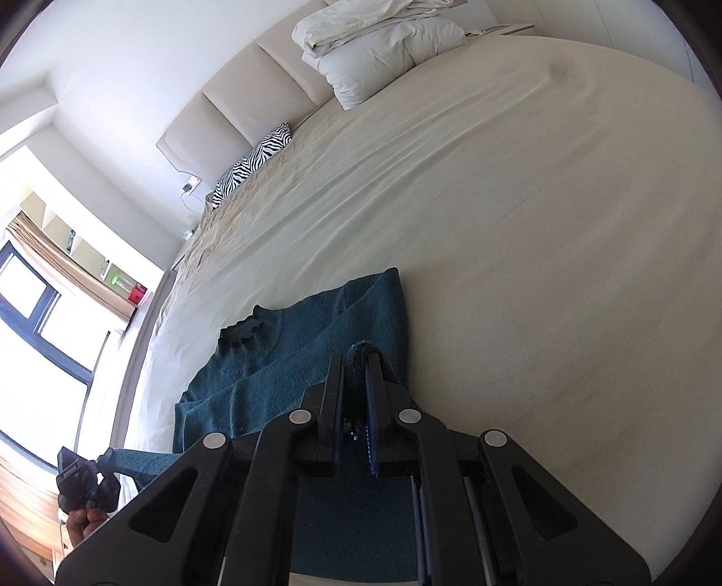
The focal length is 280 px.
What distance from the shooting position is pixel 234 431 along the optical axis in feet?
1.039

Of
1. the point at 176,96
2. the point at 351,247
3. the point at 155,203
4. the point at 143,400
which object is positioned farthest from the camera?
the point at 155,203

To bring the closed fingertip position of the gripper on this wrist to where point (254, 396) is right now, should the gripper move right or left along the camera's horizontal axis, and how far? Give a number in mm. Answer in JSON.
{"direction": "left", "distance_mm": 136}

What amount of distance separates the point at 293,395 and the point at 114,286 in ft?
8.756

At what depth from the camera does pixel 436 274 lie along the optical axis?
11.16 inches

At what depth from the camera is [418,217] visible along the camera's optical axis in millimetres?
350

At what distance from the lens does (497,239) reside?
0.847 ft

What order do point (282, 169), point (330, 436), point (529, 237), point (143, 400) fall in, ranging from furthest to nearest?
point (282, 169) > point (143, 400) > point (529, 237) > point (330, 436)

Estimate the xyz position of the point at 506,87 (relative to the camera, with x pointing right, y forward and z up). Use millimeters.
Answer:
(313, 399, 420)

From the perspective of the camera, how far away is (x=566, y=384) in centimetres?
15.3

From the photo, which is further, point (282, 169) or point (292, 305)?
point (282, 169)

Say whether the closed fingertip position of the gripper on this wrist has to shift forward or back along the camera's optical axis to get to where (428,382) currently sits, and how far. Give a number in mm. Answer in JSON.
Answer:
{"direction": "forward", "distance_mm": 97}

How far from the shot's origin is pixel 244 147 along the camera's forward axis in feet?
5.025

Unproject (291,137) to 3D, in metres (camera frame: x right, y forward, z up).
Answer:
(-0.346, 1.343, 0.837)

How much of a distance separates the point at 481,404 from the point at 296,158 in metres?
1.006

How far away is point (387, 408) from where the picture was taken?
0.258 feet

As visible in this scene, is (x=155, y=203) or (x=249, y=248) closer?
(x=249, y=248)

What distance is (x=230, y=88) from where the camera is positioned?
125.0 cm

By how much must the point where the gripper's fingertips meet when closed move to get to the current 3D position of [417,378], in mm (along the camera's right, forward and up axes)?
(54, 105, -41)

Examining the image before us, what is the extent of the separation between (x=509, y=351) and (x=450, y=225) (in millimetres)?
169

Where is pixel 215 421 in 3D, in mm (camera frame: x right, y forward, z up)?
(-213, 360, -200)

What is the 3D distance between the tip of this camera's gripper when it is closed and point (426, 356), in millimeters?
130

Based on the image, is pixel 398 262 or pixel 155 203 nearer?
pixel 398 262

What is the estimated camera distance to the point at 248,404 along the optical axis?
1.117ft

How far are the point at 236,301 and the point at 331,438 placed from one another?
0.533 m

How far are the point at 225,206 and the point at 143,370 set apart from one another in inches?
36.22

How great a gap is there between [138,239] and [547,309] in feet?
8.131
